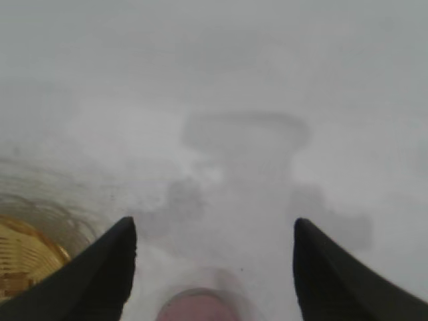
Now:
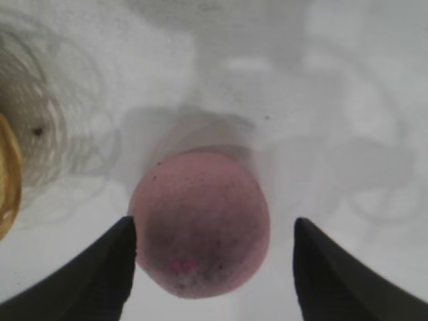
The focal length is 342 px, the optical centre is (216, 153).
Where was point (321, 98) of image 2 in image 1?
[288, 257]
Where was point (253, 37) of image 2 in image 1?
[238, 218]
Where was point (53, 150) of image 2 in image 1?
hidden
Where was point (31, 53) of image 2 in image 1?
[93, 232]
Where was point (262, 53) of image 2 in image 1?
[245, 227]
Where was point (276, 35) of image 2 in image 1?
[252, 216]
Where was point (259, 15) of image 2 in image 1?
[240, 204]
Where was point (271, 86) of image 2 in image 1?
[253, 249]
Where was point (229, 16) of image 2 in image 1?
[221, 205]
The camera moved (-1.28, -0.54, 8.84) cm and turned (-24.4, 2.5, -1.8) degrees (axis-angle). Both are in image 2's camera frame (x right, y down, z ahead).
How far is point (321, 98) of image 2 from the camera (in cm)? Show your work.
Match in image 1: (288, 257)
Lens distortion: small
Without the rotation = (288, 257) rotated by (24.4, -2.5, 1.8) degrees = (269, 110)
Shift in x = 269 - 321 = -52 px
Pixels from centre = 269 - 216 = 53 px
Depth = (focal length · move right - pixels from centre · move ahead) / shift = (342 · (-1.28) - 53 · 8.84) / (-52) = (-437.76 - 468.52) / (-52) = -906.28 / (-52) = 17.4 cm
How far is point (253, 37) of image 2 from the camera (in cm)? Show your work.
Match in image 1: (238, 218)
Lens distortion: small
Without the rotation = (238, 218) rotated by (24.4, -2.5, 1.8) degrees = (223, 70)
Shift in y = 70 - 37 = 33 px
Pixels from centre = 70 - 153 = -83 px
Depth = (focal length · move down - pixels from centre · move ahead) / shift = (342 · (-0.54) - (-83) · 8.84) / 33 = (-184.68 - (-733.72)) / 33 = 549.04 / 33 = 16.6 cm
